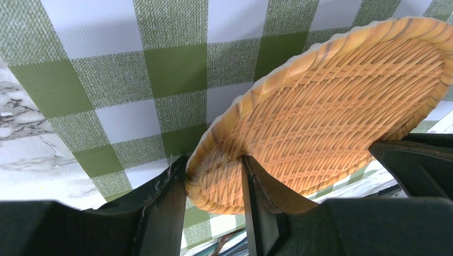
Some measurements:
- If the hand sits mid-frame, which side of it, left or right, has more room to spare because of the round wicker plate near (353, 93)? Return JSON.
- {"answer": "left"}
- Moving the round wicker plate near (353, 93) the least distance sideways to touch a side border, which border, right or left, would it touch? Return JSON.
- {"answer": "right"}
